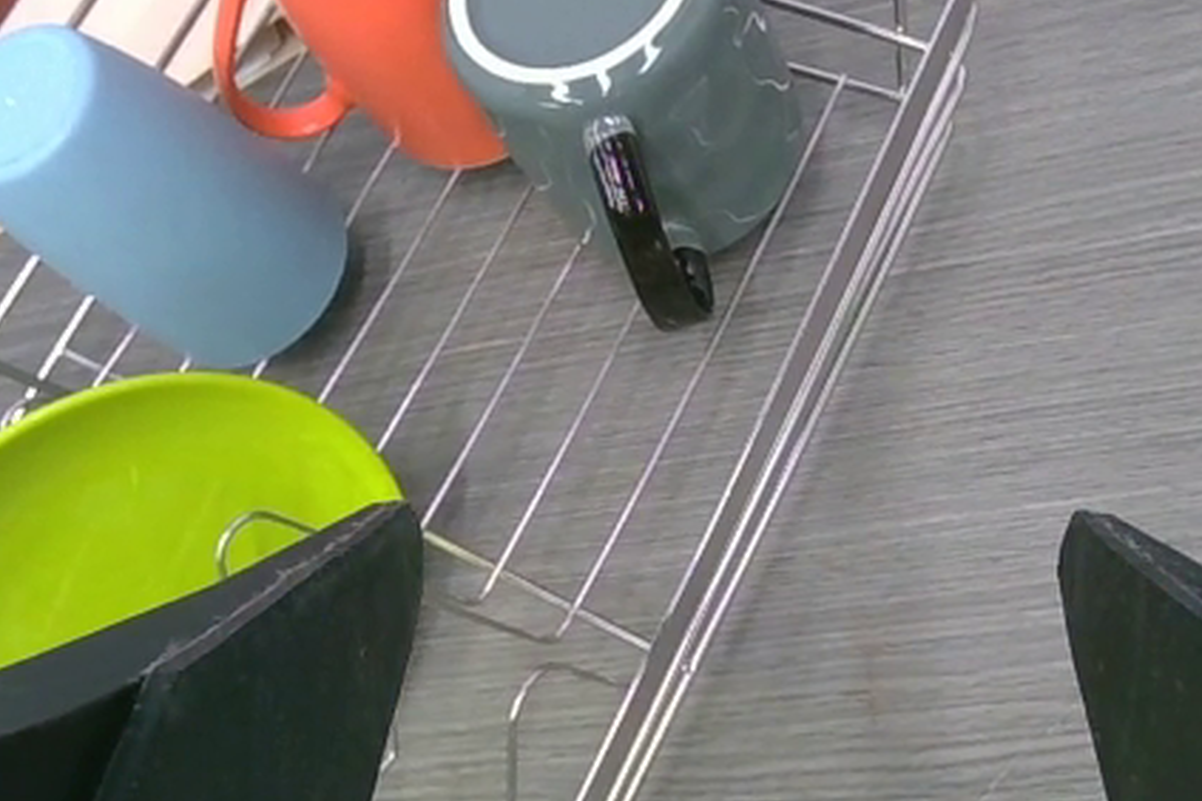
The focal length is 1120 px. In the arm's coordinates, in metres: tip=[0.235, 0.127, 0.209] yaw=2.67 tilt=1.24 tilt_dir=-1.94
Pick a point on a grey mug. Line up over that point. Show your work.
Grey mug: at (612, 52)
Spot straight below the gripper: (926, 688)
Error right in the picture ≈ -0.058 m
Error up in the picture ≈ 0.147 m
Picture right, in the arm's axes = (cos(yaw), sin(yaw)) = (cos(2.67), sin(2.67)) = (-0.891, 0.454)
Picture up, in the arm's axes = (-sin(yaw), cos(yaw)) = (-0.454, -0.891)
Move = error right × picture right + error up × picture up = -0.058 × (-0.891, 0.454) + 0.147 × (-0.454, -0.891) = (-0.015, -0.157) m
Goal = tip + move = (0.235, 0.127) + (-0.015, -0.157) = (0.220, -0.030) m
Distance to move = √((-0.015)² + (-0.157)²) = 0.158 m
Lined up to begin with (within 0.02 m)? 0.158 ≥ 0.02, so no
